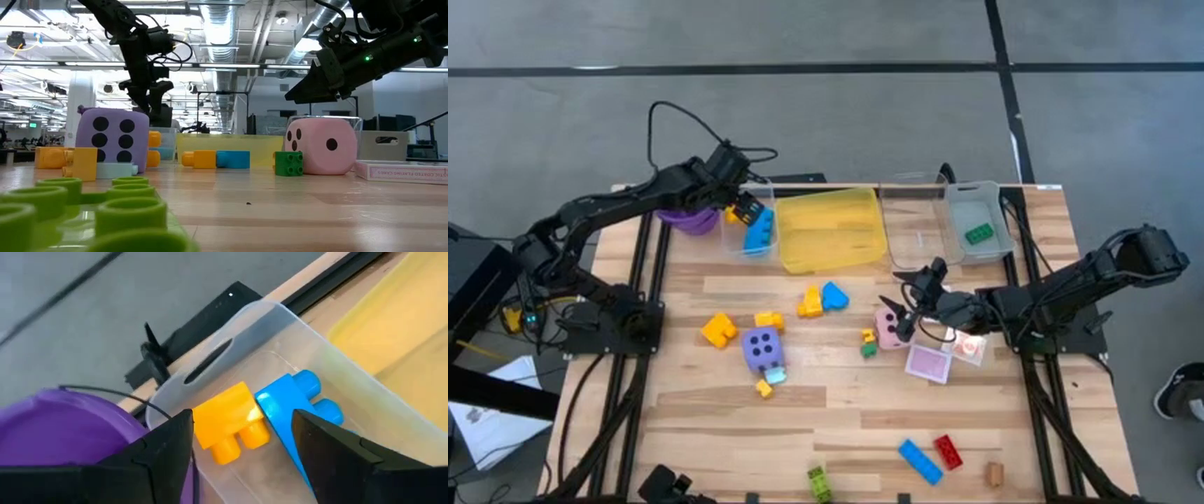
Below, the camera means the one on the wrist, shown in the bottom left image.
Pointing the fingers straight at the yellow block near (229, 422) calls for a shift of 7 millimetres to the left and 49 millimetres down.
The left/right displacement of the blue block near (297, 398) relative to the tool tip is 52 millimetres to the right.
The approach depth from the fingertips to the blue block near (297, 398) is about 82 millimetres.
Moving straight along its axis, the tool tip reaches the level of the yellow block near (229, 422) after 80 millimetres.
